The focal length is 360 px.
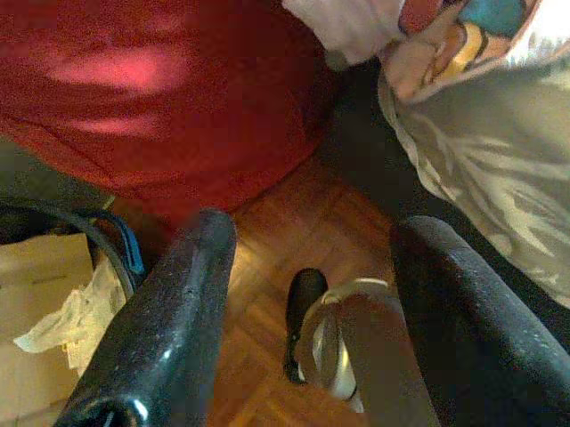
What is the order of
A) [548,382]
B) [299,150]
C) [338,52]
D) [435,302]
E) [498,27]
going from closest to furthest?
[548,382], [435,302], [498,27], [338,52], [299,150]

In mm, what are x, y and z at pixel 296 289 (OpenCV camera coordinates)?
(20, 133, 633)

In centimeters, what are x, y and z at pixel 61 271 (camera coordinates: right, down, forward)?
(-30.6, 7.8, 48.8)

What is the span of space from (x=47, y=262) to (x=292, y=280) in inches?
15.11

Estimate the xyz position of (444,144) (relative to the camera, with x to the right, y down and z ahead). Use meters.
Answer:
(0.169, -0.074, 0.374)

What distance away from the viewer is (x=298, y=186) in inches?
27.17

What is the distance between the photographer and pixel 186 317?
0.061 m

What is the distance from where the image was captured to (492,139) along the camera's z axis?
326mm

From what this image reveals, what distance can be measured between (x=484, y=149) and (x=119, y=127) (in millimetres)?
333

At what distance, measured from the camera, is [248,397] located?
633 millimetres

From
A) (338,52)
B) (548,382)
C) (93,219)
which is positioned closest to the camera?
(548,382)

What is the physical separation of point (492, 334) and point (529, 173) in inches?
13.11

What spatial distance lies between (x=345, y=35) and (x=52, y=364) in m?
0.560

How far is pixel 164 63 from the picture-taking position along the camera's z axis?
270 mm

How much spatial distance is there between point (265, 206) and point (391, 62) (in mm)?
402

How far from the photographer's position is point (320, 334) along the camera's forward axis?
33.4 centimetres

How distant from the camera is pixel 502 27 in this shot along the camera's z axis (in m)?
0.227

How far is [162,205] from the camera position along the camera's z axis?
48.3cm

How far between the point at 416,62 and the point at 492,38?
67 millimetres

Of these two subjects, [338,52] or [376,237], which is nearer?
[338,52]

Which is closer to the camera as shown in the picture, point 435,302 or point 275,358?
point 435,302

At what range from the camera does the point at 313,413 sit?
633 mm
